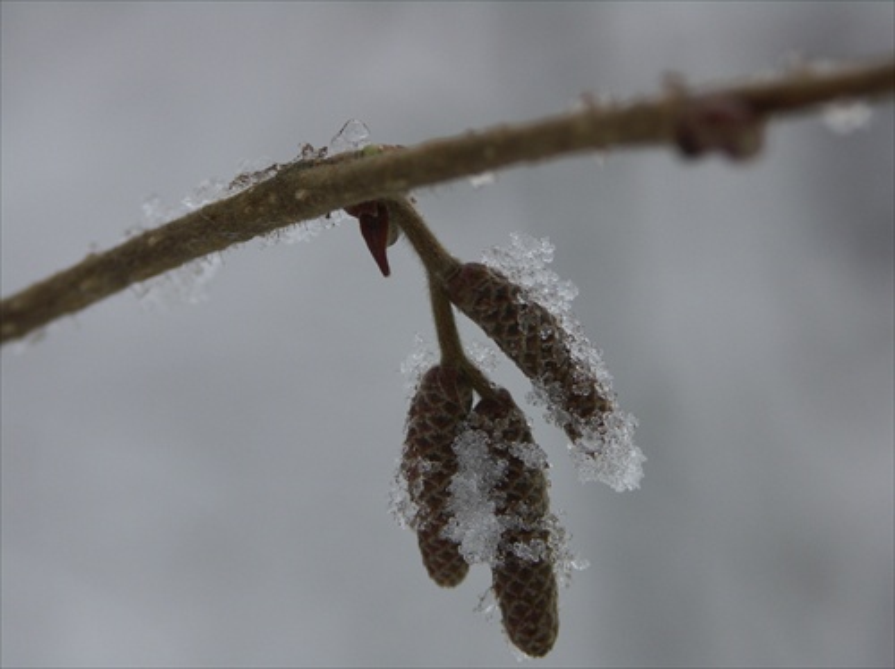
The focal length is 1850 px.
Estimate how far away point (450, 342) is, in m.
0.13
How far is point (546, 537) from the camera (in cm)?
13.2
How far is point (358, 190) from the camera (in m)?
0.11
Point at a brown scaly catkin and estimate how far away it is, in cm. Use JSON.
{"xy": [519, 532], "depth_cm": 13.2}
